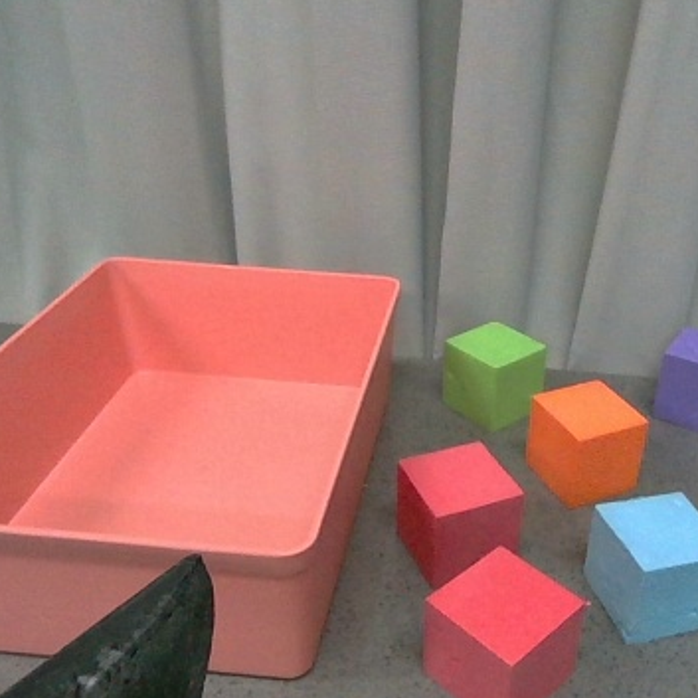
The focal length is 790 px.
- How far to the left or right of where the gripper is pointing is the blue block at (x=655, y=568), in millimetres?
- right 95 millimetres
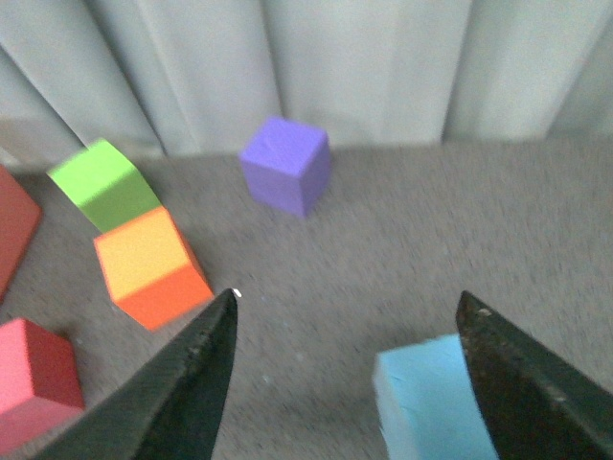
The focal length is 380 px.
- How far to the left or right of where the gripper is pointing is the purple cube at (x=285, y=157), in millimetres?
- left 27 millimetres
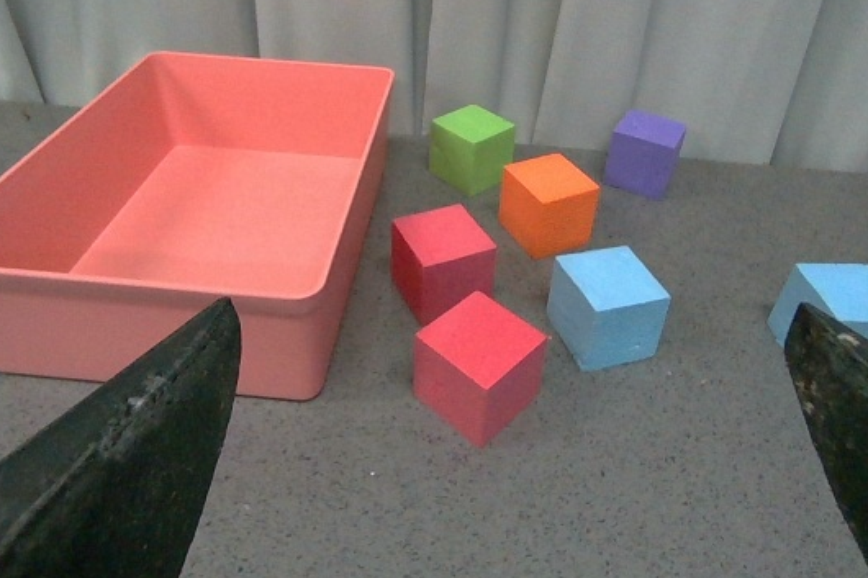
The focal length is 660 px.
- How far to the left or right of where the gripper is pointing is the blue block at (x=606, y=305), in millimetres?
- right 95 millimetres
